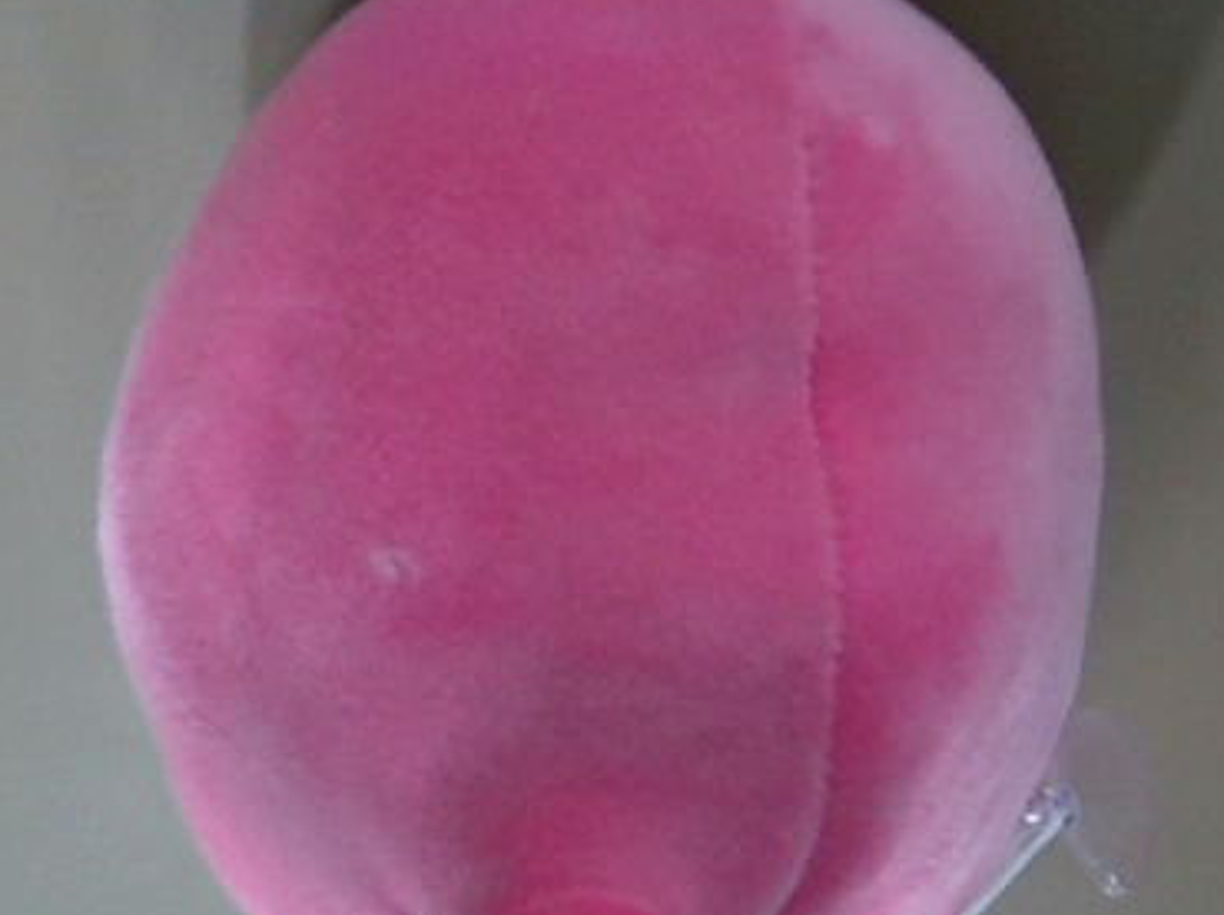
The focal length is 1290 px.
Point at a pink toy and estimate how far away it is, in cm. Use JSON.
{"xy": [605, 445], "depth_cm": 14.9}
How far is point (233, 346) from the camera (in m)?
0.151
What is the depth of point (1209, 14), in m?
0.214
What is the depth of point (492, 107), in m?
0.151
